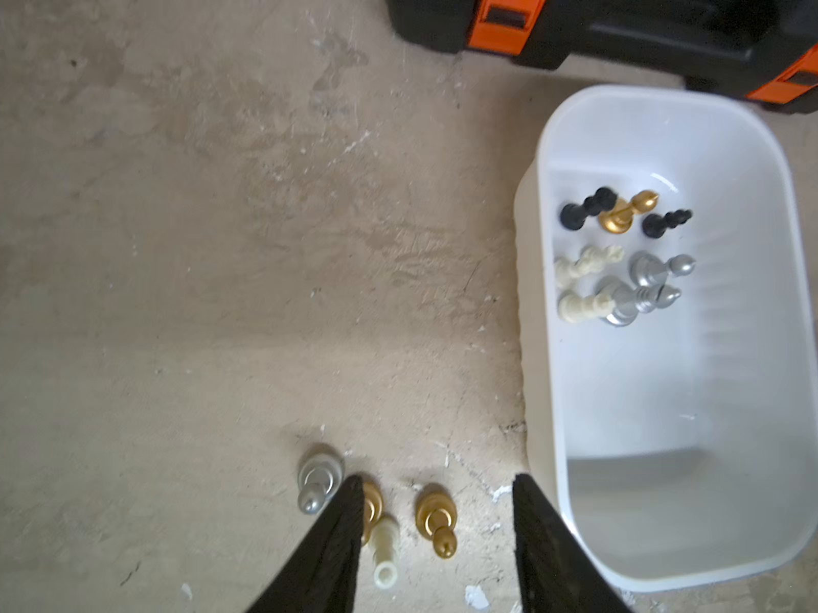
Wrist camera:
Input: To sit in the horizontal centre of the image, should the white storage box @ (679, 445) move right or left?
Output: left
Input: In terms of horizontal position, does the gripper sit left of the gold pawn @ (621, 220)?
Output: yes
Input: Tell me if the silver pawn @ (648, 271) is on the right or left side of the gripper as shown in the photo.
Output: right
Input: Answer down or up: on screen, which way is the gold pawn @ (621, 220) from the white storage box @ (679, 445)?
Output: up
